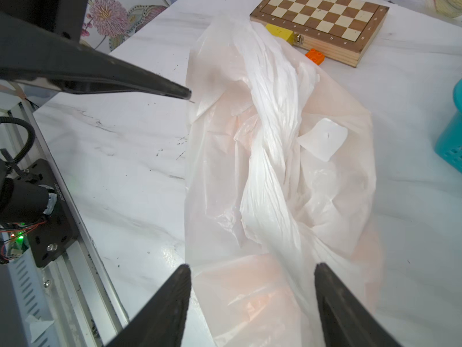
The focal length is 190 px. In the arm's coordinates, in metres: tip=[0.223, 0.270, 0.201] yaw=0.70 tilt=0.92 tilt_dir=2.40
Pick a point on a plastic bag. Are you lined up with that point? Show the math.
Plastic bag: at (278, 203)
Where the gripper would land if lowered vertically: (271, 267)
Error right in the picture ≈ 0.016 m
Error up in the picture ≈ 0.040 m
Picture right, in the arm's axes = (cos(yaw), sin(yaw)) = (cos(0.70), sin(0.70)) = (0.765, 0.644)
Picture up, in the arm's axes = (-sin(yaw), cos(yaw)) = (-0.644, 0.765)
Move = error right × picture right + error up × picture up = 0.016 × (0.765, 0.644) + 0.040 × (-0.644, 0.765) = (-0.014, 0.041) m
Goal = tip + move = (0.223, 0.270) + (-0.014, 0.041) = (0.209, 0.311) m
Distance to move = √((-0.014)² + 0.041²) = 0.043 m
Lined up (within 0.02 m)? 0.043 ≥ 0.02, so no
